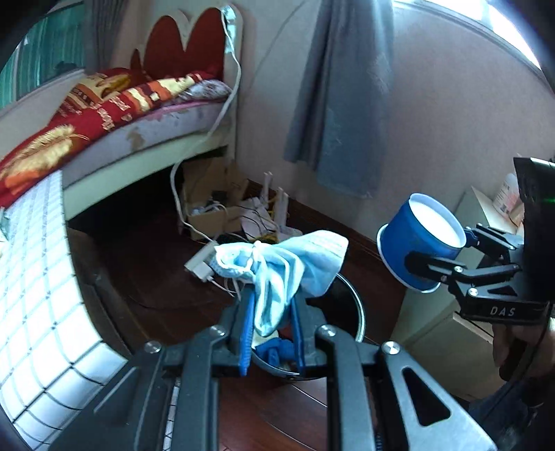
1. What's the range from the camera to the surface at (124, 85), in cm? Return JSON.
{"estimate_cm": 79.0}
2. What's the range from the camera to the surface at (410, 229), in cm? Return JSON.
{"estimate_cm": 13.9}
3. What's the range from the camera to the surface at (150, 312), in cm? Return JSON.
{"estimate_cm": 54.8}
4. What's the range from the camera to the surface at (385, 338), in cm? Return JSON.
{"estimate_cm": 53.4}
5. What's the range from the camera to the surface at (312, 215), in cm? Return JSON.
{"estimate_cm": 87.1}
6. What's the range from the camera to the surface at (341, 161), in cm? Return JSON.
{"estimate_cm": 48.5}
